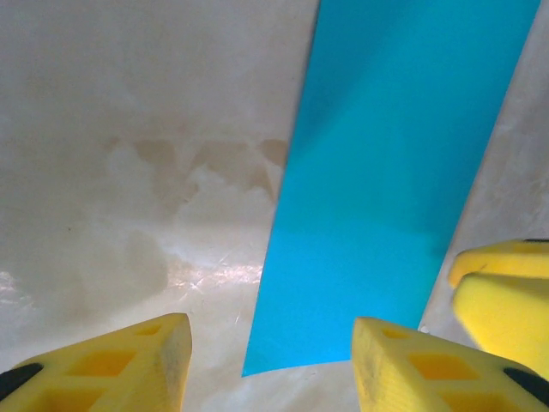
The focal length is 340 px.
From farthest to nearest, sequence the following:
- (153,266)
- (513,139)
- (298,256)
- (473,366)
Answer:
1. (513,139)
2. (298,256)
3. (153,266)
4. (473,366)

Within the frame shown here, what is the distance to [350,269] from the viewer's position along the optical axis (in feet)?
0.462

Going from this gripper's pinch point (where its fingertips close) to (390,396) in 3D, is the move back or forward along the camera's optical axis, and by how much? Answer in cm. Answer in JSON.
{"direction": "back", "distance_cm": 2.7}

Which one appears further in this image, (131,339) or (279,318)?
(279,318)

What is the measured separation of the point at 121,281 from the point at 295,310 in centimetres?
6.8

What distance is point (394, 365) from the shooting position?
2.55 inches

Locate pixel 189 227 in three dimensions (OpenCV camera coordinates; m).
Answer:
(-0.024, 0.005, 0.102)

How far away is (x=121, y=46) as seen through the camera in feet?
0.259

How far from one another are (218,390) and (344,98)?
117mm

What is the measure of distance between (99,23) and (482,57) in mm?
139

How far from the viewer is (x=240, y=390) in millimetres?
136

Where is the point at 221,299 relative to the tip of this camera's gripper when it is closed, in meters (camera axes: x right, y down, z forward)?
(-0.017, -0.003, 0.023)

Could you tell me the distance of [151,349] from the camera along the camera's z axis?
70 mm

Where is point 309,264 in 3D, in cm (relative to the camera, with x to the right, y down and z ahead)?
(1.5, 2.1, 12.9)

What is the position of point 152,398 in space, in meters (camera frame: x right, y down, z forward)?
(-0.023, 0.037, 0.066)

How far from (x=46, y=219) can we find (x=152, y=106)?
0.128ft

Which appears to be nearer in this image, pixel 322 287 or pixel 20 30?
pixel 20 30

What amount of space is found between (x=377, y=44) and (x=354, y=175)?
0.044 metres

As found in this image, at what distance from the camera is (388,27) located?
110 mm

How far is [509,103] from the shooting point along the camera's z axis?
0.502ft

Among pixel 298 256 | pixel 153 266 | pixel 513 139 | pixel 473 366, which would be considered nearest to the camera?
pixel 473 366

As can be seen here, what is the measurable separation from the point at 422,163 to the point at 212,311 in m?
0.102

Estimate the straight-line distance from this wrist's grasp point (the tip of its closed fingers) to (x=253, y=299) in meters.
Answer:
0.030

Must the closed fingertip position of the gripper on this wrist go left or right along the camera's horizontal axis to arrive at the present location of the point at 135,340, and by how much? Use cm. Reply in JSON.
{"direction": "left", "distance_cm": 3.0}

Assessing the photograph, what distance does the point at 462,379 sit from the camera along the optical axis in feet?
0.202

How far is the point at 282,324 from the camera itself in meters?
0.134

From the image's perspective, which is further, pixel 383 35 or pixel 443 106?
pixel 443 106
